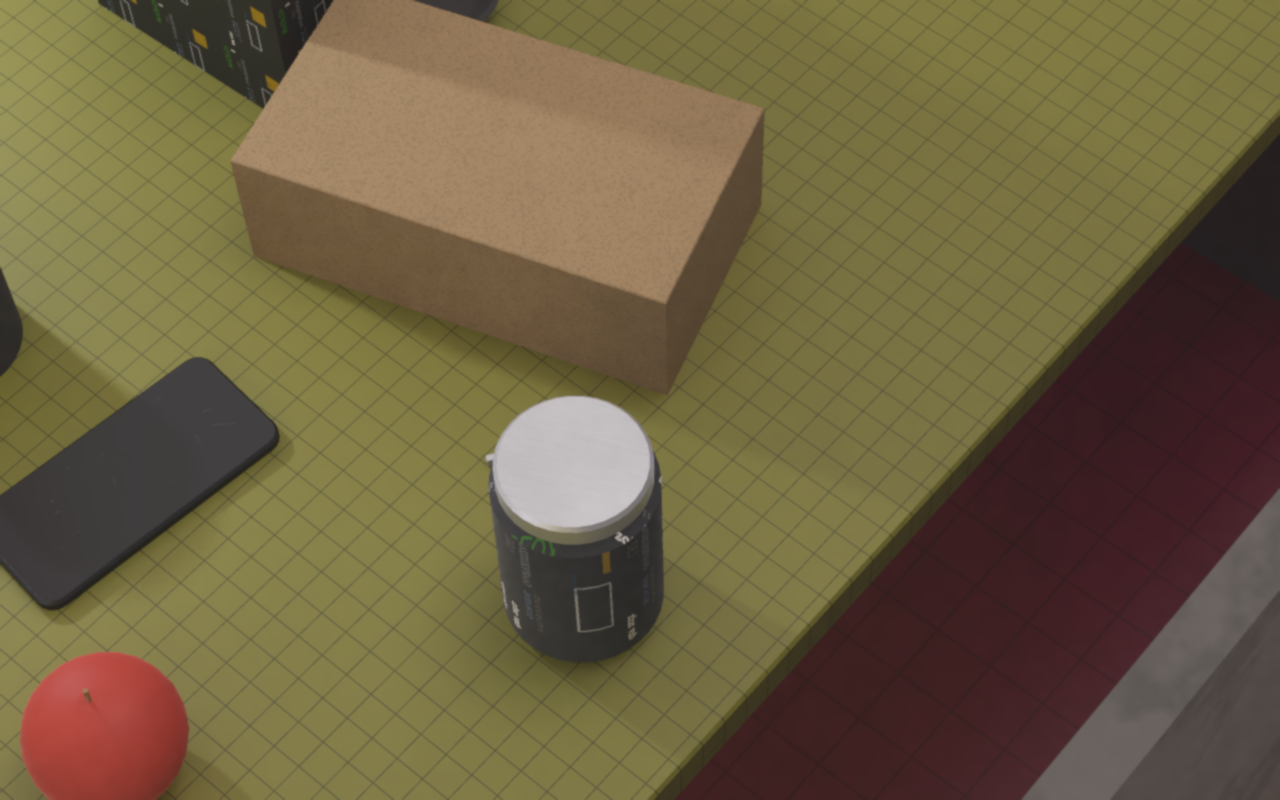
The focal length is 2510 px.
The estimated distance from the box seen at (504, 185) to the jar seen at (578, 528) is 0.8 ft.
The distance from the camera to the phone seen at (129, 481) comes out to 4.4 ft.
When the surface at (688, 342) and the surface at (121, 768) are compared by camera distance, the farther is the surface at (688, 342).
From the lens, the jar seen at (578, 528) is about 3.9 ft away.
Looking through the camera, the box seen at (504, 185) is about 4.4 ft away.
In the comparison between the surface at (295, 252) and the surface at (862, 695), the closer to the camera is the surface at (295, 252).
